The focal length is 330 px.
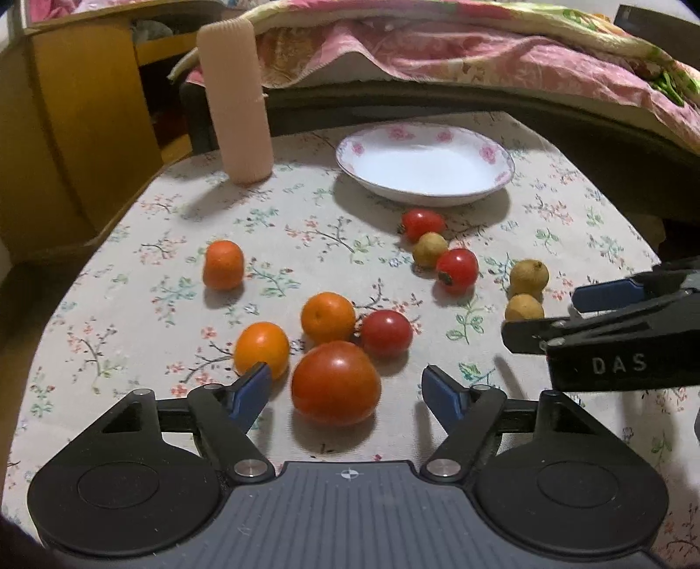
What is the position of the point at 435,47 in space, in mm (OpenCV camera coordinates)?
(106, -306, 309)

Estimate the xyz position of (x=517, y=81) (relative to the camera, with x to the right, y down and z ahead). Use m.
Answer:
(0.222, -0.283, 0.322)

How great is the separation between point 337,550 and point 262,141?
0.360m

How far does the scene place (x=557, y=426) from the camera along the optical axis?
0.073m

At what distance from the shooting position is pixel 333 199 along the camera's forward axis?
0.307 meters

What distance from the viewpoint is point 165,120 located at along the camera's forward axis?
0.966 m

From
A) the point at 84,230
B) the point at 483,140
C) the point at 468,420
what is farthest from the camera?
the point at 84,230

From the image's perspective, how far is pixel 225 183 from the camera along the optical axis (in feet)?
1.153

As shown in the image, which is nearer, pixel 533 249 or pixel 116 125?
pixel 533 249

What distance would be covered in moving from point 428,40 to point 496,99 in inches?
4.85

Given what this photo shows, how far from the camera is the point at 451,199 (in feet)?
0.816

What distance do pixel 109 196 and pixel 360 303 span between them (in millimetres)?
693

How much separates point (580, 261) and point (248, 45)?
14.24 inches

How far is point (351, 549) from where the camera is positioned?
3.9cm

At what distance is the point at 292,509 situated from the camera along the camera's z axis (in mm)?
48

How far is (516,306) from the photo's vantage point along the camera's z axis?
18.1cm

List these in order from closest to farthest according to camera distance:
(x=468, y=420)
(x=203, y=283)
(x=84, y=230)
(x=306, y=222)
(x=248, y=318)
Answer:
(x=468, y=420) < (x=248, y=318) < (x=203, y=283) < (x=306, y=222) < (x=84, y=230)

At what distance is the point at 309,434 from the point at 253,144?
291mm

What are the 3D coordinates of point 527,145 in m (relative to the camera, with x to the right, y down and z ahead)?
(0.243, -0.204, 0.365)

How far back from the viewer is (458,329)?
7.71 inches

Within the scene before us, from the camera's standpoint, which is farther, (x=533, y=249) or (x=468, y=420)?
(x=533, y=249)

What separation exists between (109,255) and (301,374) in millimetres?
268
